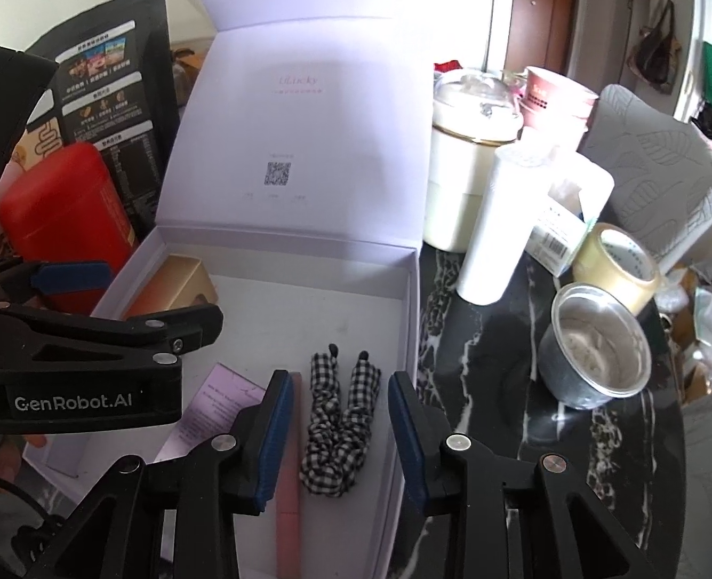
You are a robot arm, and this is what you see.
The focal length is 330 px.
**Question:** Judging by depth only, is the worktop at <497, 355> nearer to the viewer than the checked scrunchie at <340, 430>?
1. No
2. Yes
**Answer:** 1.

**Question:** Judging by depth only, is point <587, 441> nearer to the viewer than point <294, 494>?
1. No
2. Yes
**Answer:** 1.

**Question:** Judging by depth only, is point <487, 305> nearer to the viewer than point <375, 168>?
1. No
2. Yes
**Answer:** 1.

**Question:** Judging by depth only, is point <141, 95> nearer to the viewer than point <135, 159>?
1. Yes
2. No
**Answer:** 1.

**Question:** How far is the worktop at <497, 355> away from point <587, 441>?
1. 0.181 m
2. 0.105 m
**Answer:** 2.

